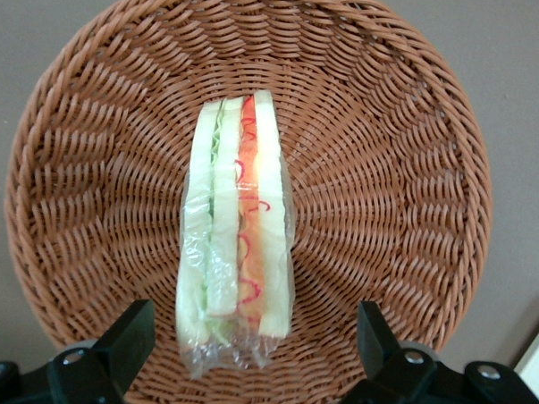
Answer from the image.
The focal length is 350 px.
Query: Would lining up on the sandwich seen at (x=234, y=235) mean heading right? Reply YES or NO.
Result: NO.
